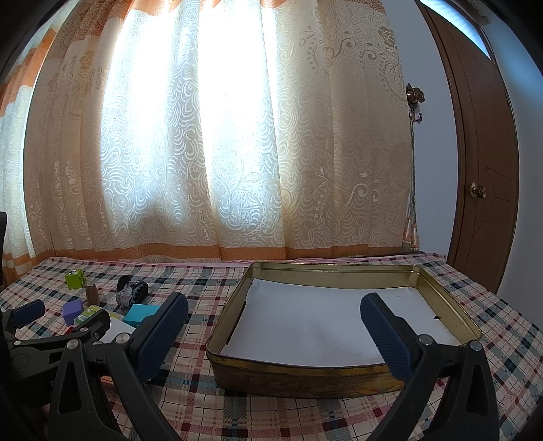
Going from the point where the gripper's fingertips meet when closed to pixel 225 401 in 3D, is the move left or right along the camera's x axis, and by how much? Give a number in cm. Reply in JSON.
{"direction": "left", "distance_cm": 4.5}

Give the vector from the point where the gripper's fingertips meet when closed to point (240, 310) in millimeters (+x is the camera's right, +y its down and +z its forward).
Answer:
(-46, 67, 137)

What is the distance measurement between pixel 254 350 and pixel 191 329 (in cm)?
9.3

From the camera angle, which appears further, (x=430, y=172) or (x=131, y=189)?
(x=430, y=172)

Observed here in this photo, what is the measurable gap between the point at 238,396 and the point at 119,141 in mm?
509

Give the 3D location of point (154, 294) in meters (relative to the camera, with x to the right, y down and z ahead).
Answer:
(-0.205, 0.104, 0.307)

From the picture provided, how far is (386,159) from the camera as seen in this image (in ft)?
1.311

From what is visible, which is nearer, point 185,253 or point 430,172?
point 185,253

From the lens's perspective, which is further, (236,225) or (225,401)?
(236,225)

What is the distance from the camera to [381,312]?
0.080 meters

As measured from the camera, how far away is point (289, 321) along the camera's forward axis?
0.253 m

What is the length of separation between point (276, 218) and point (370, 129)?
0.934 ft

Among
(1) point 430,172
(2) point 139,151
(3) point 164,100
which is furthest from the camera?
(1) point 430,172

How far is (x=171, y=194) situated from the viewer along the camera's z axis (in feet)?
1.294

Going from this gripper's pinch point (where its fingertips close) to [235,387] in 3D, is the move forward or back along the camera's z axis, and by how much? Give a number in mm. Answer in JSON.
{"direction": "forward", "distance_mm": 21}

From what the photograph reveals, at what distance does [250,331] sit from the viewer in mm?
233

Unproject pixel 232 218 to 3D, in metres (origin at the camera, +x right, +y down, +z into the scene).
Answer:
(-0.083, -0.031, 0.421)

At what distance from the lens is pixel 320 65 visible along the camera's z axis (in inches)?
12.72

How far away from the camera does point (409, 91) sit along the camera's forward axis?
1.332 ft

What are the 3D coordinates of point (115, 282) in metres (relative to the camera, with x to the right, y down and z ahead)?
(-0.322, 0.098, 0.327)

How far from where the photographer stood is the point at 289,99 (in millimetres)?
360

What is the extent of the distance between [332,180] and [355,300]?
0.793ft

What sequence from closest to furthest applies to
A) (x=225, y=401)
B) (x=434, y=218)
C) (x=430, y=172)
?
(x=225, y=401) → (x=430, y=172) → (x=434, y=218)

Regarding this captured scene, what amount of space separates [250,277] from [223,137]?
0.875ft

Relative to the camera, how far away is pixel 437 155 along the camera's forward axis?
0.478 metres

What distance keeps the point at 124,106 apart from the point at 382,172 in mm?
608

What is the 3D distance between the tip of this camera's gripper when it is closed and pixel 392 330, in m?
0.077
